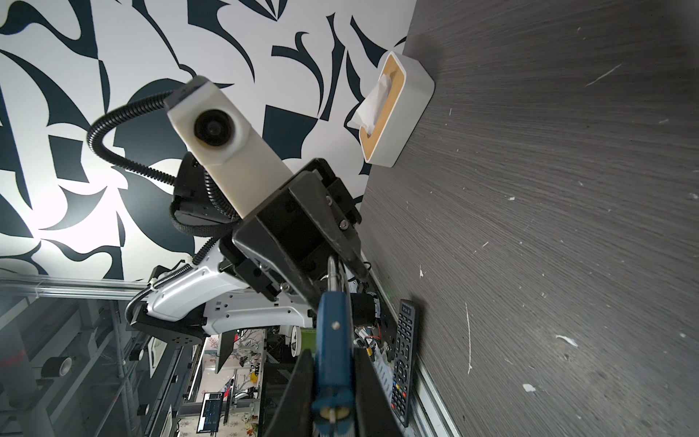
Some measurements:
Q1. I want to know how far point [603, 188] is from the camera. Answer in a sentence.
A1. The estimated depth of point [603, 188] from the camera is 0.199m.

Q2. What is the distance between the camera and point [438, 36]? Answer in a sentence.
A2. From the viewpoint of this photo, point [438, 36] is 0.434m away.

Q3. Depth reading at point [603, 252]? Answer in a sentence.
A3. Point [603, 252] is at a depth of 0.194m.

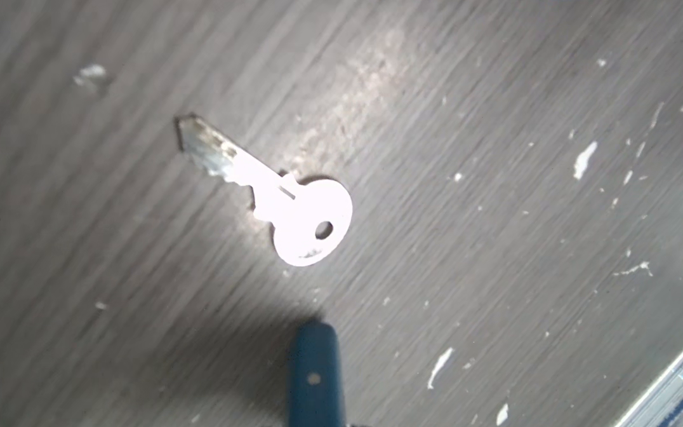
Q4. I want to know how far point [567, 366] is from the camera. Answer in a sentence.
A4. The estimated depth of point [567, 366] from the camera is 0.192m.

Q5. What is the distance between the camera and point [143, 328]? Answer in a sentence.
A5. From the viewpoint of this photo, point [143, 328] is 0.083m away.

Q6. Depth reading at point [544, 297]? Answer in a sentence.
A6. Point [544, 297] is at a depth of 0.157m.

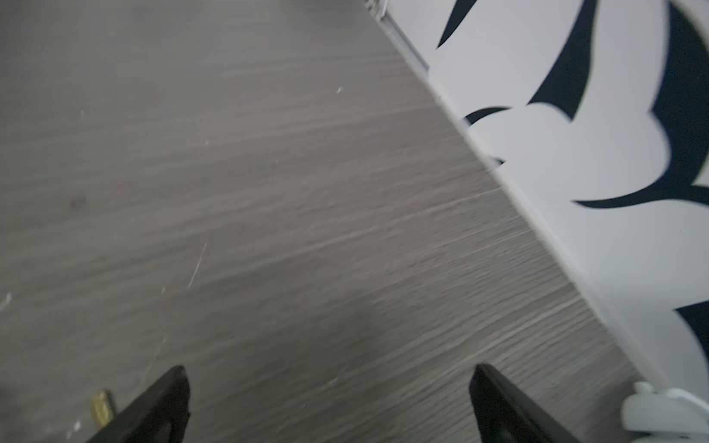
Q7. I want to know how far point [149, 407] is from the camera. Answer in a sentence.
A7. The estimated depth of point [149, 407] from the camera is 0.071m.

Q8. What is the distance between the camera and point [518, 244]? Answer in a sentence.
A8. From the viewpoint of this photo, point [518, 244] is 0.228m away.

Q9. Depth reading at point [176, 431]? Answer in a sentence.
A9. Point [176, 431] is at a depth of 0.082m.

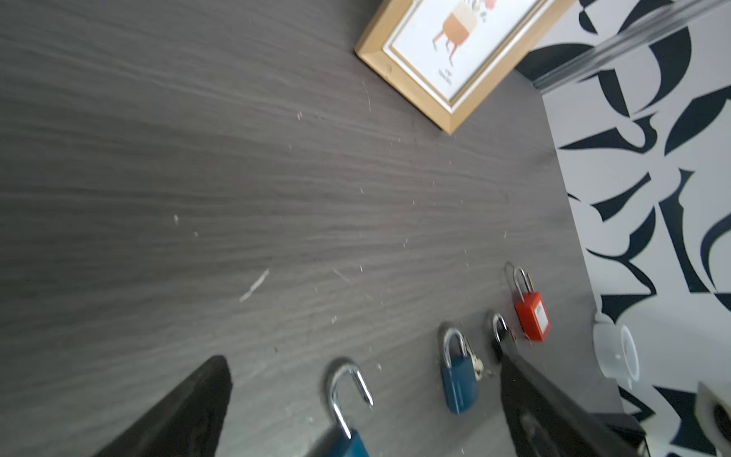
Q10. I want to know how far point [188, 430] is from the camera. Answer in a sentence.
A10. The estimated depth of point [188, 430] from the camera is 0.081m.

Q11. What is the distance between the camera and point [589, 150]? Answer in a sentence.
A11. From the viewpoint of this photo, point [589, 150] is 0.633m away.

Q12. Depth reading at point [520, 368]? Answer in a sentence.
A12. Point [520, 368] is at a depth of 0.083m.

